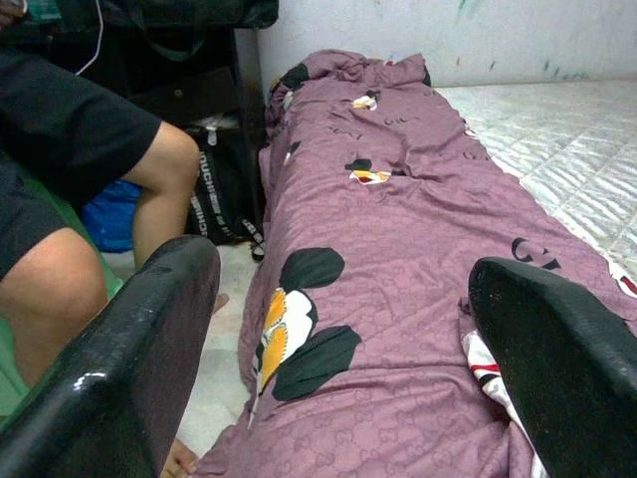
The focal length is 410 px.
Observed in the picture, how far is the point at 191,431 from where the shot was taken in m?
0.823

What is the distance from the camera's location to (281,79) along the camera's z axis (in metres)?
1.358

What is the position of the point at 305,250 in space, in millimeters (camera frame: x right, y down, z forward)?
(-22, 20, 608)

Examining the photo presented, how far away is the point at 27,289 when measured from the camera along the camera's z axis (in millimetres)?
485

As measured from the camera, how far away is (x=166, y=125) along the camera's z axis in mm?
832

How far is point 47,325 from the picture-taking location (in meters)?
0.512

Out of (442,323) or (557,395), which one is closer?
(557,395)

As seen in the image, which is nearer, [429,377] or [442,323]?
[429,377]

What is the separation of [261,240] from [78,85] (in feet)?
2.312

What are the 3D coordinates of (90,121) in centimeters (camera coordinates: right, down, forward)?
(-41.2, -20.6, 72.7)

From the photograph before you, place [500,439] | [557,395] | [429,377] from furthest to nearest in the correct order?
[429,377] → [500,439] → [557,395]

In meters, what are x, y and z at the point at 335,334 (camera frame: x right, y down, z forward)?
(0.018, 0.107, 0.447)

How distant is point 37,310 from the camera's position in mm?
497

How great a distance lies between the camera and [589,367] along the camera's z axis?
6.0 centimetres

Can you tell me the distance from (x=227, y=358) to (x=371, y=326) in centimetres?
61.4

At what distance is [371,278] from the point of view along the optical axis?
526 millimetres

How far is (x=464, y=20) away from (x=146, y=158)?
113.0 centimetres

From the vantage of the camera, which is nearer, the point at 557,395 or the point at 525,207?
the point at 557,395

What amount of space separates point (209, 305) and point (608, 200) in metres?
0.811

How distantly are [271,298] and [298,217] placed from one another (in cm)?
15.9

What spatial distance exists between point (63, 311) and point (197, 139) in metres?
0.748

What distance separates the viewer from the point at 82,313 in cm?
51.9

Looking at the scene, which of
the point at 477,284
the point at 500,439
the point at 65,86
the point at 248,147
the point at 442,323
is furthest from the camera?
the point at 248,147
